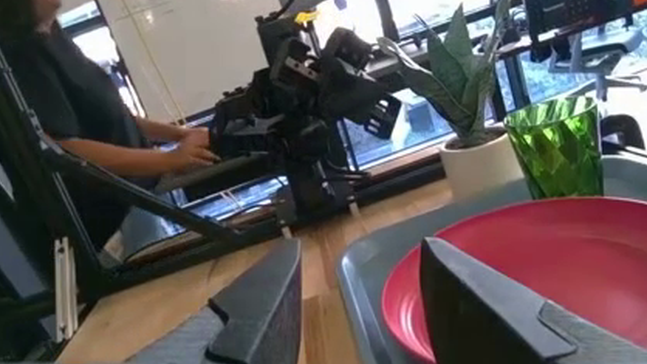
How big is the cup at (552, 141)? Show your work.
Physical size ≈ 10.3 cm
Edges: (550, 101), (557, 196)
Size in the image = √((557 - 550)² + (196 - 101)²) = 95 px
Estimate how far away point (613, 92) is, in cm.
359.1
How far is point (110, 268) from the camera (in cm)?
79.5
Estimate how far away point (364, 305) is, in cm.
48.6
